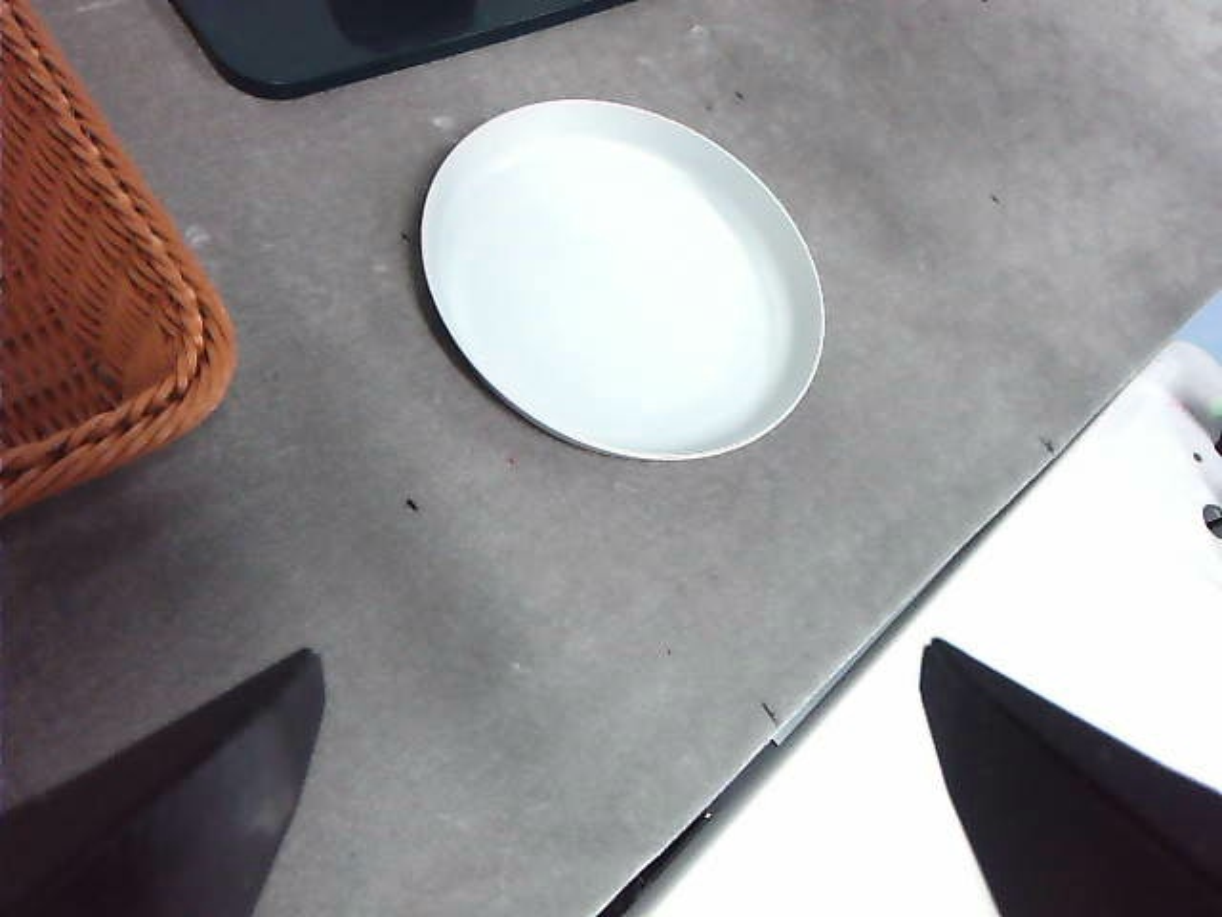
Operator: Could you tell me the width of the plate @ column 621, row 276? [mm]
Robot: I'd put it at 187 mm.
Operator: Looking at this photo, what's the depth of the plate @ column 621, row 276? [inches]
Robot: Approximately 15.7 in.
